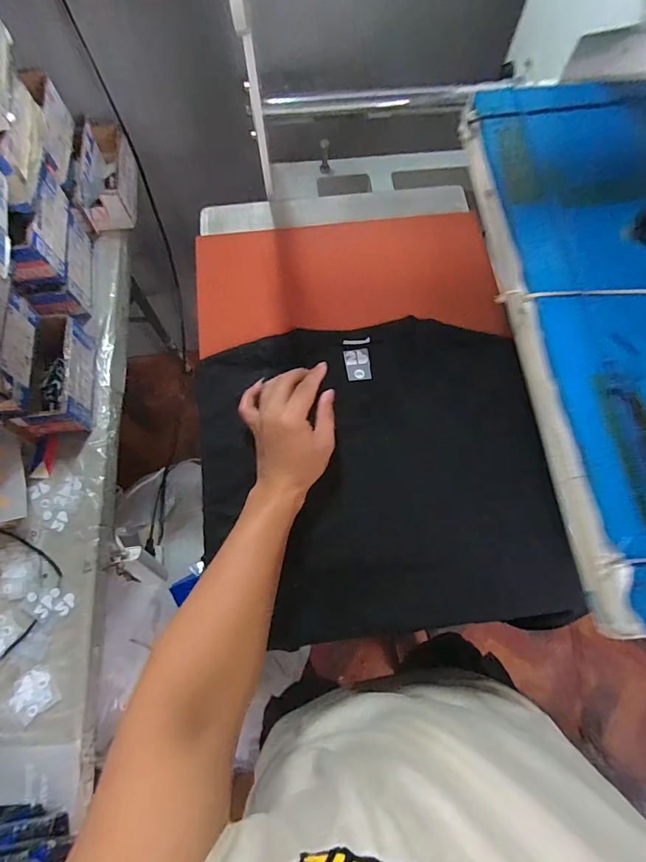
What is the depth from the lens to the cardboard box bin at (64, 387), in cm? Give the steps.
Edges: (53, 317), (53, 434)
Real span across the view ≈ 17.2 cm
Apparent span = 434 - 317 = 117 px
Focal length ≈ 430 px
Distance = focal length · real span / apparent span = 430 · 17.2 / 117 = 63.2 cm
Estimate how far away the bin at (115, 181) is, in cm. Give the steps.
Edges: (111, 124), (108, 233)
Real span across the view ≈ 19.0 cm
Apparent span = √((111 - 108)² + (233 - 124)²) = 109 px
Distance = focal length · real span / apparent span = 430 · 19.0 / 109 = 75.0 cm
